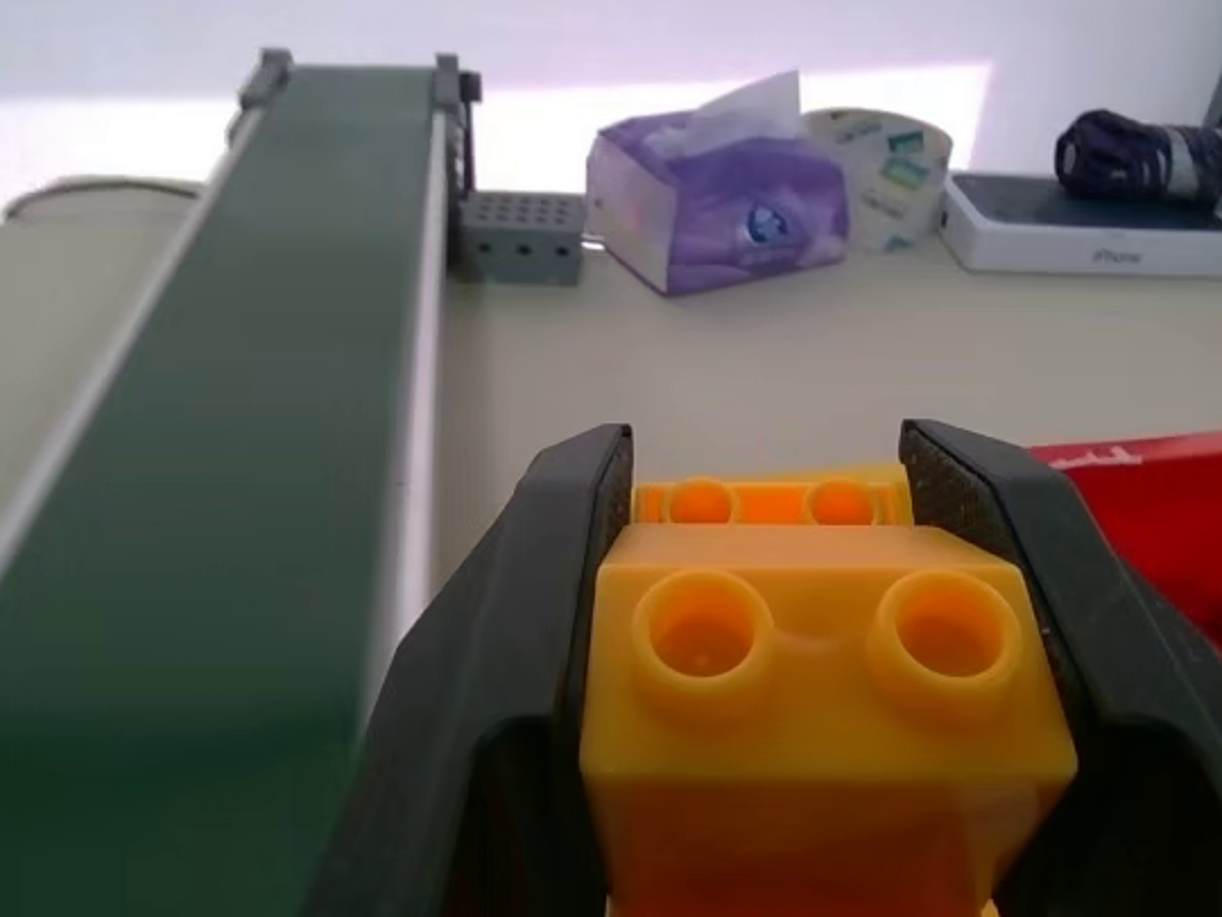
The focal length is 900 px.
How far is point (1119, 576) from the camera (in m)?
0.070
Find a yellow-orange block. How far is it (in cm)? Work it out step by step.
Position in the image: (822, 700)
Opposite edges: (594, 691), (1057, 691)
Apparent size = 1057 - 594 = 463 px
Physical size ≈ 3.3 cm
Depth = focal length · physical size / apparent size = 900 · 3.3 / 463 = 6.4 cm
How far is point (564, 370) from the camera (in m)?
0.404
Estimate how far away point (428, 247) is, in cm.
33.5
